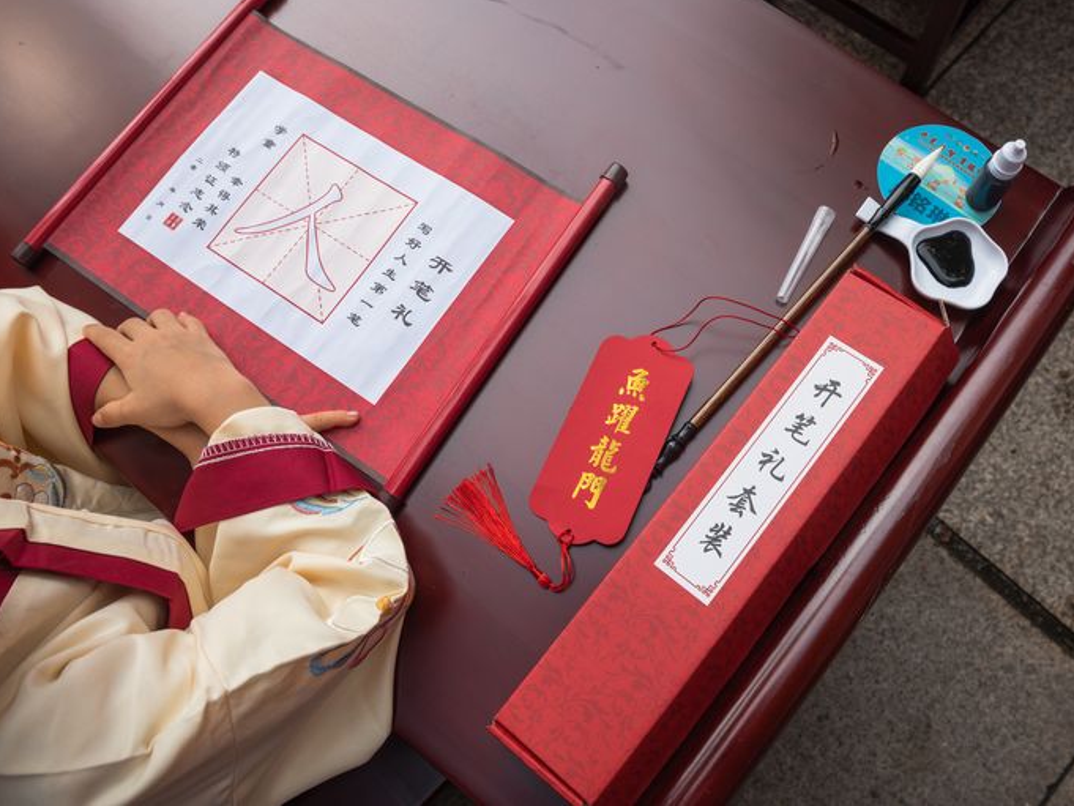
Is it the white paper on scroll at (316,234) or the calligraphy brush at (794,314) that's larger?
Answer:
The calligraphy brush
What is the longest measurement of the red tassel at (497,526)?
Answer:
~3.6 inches
Check whether the calligraphy brush at (794,314) measures more than 0.8 inches from side to side.
Answer:
No
dist the red tassel at (497,526) to the red embroidered cuff at (262,477)?
Answer:
~5.7 inches
